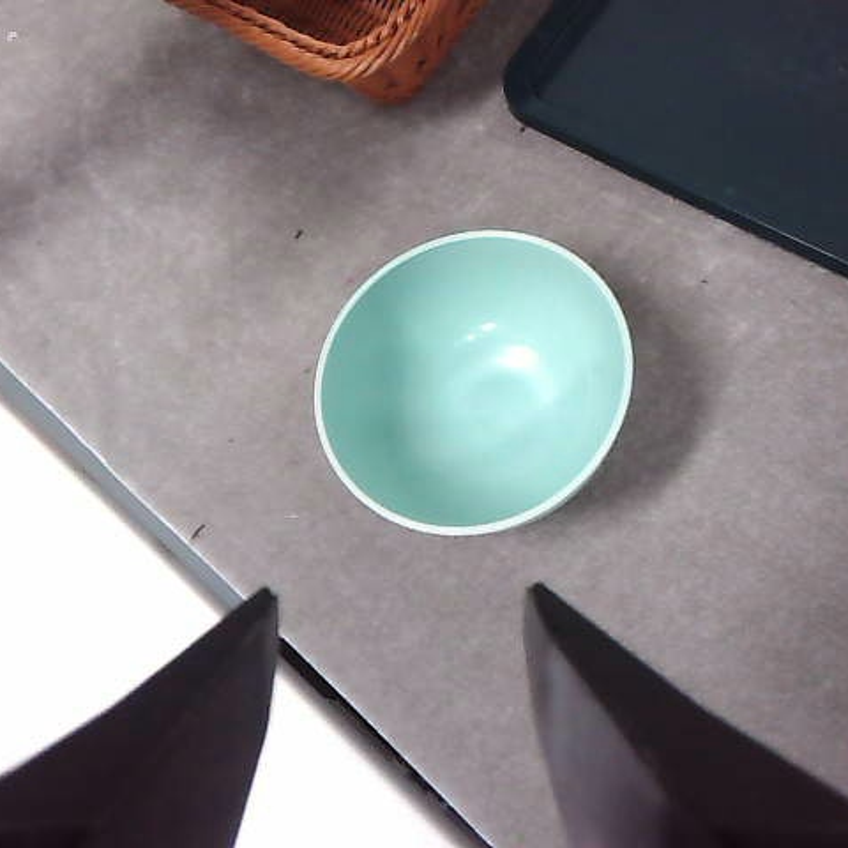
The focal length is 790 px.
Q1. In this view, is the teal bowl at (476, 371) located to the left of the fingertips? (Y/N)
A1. N

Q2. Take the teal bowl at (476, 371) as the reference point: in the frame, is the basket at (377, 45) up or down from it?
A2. Up

